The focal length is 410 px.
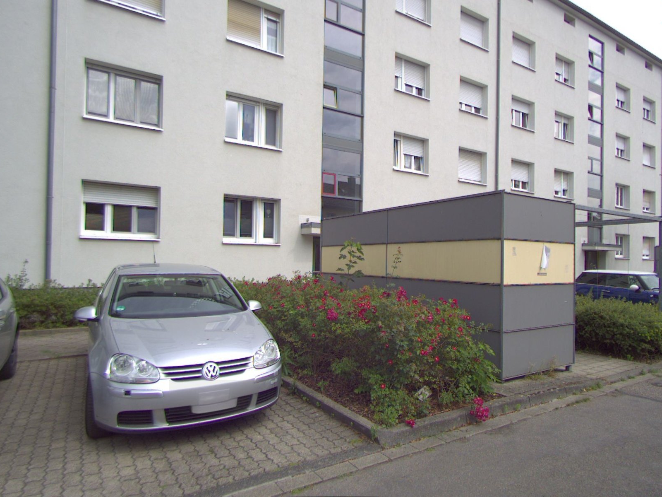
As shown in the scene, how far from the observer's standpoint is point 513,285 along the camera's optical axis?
5019mm

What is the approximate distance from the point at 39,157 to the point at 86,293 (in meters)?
3.25

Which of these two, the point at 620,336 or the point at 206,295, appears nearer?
the point at 206,295

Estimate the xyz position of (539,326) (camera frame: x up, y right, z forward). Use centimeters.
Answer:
(-99, 277, 533)

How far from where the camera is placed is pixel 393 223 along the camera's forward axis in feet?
21.6

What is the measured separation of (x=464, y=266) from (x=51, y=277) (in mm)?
8068

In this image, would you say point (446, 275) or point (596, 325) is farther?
point (596, 325)

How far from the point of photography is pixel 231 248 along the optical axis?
1166cm

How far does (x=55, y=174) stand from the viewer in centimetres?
956

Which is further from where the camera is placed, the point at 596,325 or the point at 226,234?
the point at 226,234

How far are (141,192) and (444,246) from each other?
27.4 ft

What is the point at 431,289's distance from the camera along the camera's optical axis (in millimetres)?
5867

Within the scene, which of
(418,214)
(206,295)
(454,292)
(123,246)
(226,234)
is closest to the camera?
(206,295)

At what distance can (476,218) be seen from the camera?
5.19 m

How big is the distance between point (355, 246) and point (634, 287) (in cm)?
927

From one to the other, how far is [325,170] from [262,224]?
106 inches

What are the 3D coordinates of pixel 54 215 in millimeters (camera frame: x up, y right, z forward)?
(719, -6362, 9533)

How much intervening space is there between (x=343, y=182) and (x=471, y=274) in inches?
425

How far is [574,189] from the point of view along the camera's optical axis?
21073mm

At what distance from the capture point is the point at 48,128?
9.48 m

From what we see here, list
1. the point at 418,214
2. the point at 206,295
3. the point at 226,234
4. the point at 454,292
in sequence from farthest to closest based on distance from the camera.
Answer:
the point at 226,234 > the point at 418,214 > the point at 454,292 > the point at 206,295

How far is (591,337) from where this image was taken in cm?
709

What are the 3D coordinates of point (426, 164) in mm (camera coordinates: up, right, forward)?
(3119, 3698, 15626)
